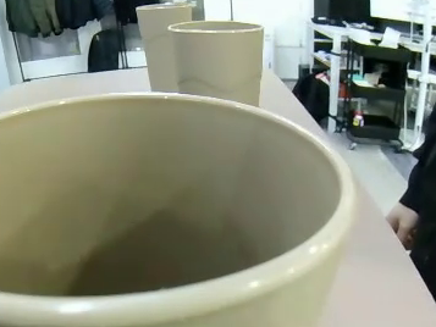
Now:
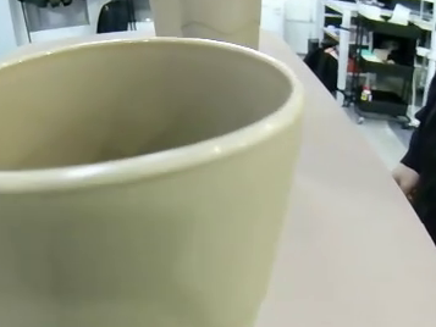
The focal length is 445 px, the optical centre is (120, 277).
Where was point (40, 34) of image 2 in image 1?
[32, 65]
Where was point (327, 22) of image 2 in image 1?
[317, 47]
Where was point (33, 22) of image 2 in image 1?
[24, 52]
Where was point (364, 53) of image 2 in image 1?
[355, 78]
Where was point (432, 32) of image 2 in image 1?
[423, 53]
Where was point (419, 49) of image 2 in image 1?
[410, 72]
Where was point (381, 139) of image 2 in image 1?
[374, 164]
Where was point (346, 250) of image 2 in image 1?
out of view
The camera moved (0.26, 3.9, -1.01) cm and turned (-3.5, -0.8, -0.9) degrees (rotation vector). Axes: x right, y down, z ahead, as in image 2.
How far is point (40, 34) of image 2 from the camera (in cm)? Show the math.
Same point in image 1: (32, 65)
Lens distortion: too large to triangulate
Estimated depth: about 371.9 cm
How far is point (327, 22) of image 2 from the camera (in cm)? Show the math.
Same point in image 1: (317, 47)
Lens distortion: too large to triangulate
Estimated depth: about 278.0 cm
